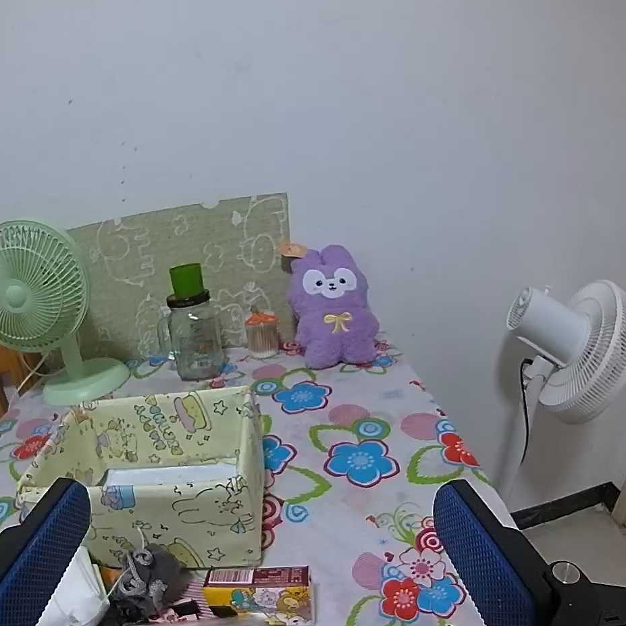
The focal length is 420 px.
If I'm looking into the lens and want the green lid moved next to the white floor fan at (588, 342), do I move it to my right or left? left
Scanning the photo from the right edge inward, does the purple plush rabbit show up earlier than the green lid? yes
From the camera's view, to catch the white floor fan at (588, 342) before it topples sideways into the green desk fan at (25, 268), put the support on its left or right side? left
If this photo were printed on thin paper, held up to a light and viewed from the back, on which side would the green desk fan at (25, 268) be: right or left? right
